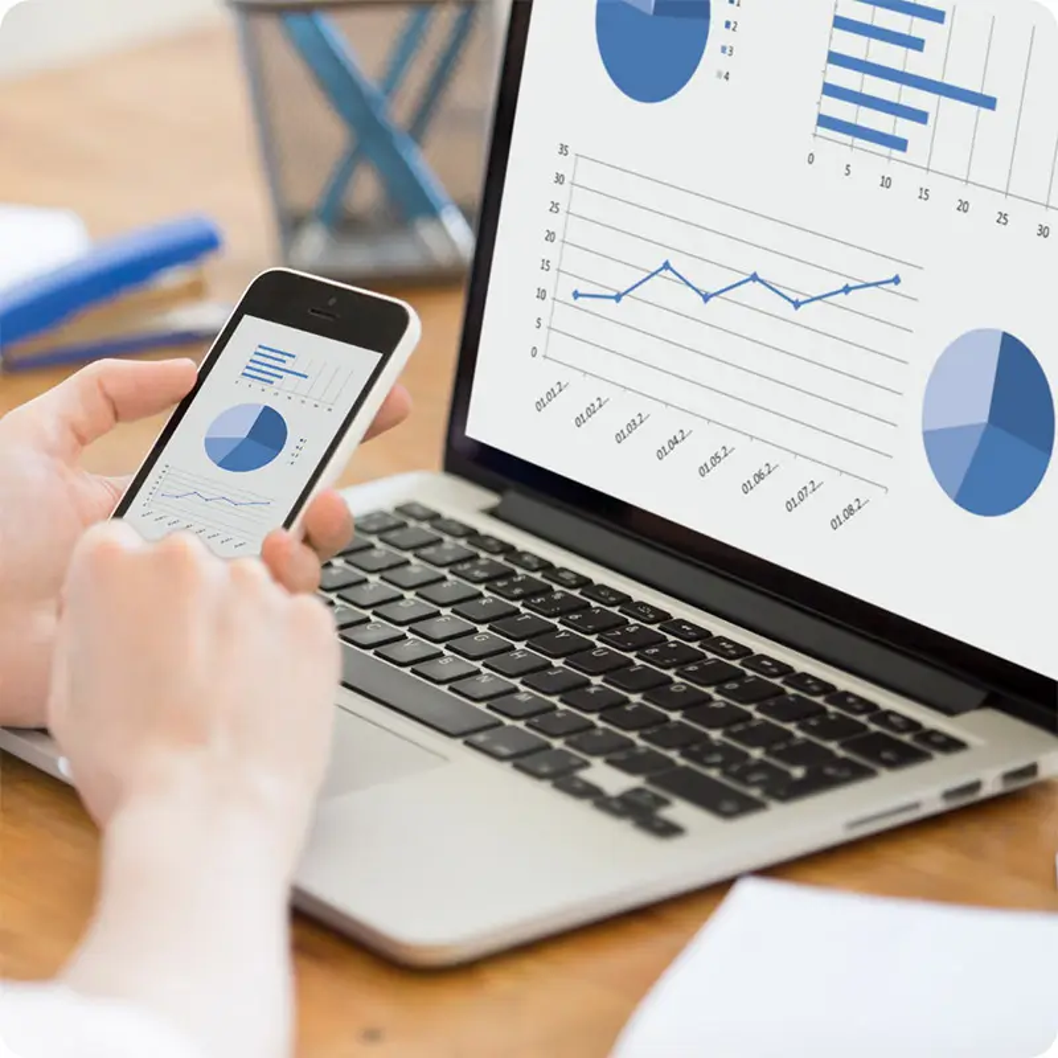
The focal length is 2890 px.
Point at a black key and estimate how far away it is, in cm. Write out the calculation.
Location: (413, 696)
Edge pixels: (344, 665), (496, 726)
Span in the image = sqrt((496 - 344)**2 + (726 - 665)**2) = 164 px
Actual span ~ 5.6 cm
Depth = focal length * actual span / span in the image = 2890 * 5.6 / 164 = 98.7 cm
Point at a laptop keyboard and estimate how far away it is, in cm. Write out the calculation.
Location: (593, 679)
Edge pixels: (323, 583), (952, 753)
Span in the image = sqrt((952 - 323)**2 + (753 - 583)**2) = 652 px
Actual span ~ 22.6 cm
Depth = focal length * actual span / span in the image = 2890 * 22.6 / 652 = 100.2 cm
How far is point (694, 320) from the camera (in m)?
1.072
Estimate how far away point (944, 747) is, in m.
0.964
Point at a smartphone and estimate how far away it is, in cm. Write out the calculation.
Location: (273, 411)
Edge pixels: (159, 538), (373, 295)
Span in the image = sqrt((373 - 159)**2 + (538 - 295)**2) = 324 px
Actual span ~ 11.6 cm
Depth = focal length * actual span / span in the image = 2890 * 11.6 / 324 = 103.5 cm
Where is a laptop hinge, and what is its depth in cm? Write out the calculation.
Location: (741, 607)
Edge pixels: (499, 504), (979, 706)
Span in the image = sqrt((979 - 499)**2 + (706 - 504)**2) = 521 px
Actual span ~ 18.9 cm
Depth = focal length * actual span / span in the image = 2890 * 18.9 / 521 = 104.8 cm
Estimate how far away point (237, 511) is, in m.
1.010
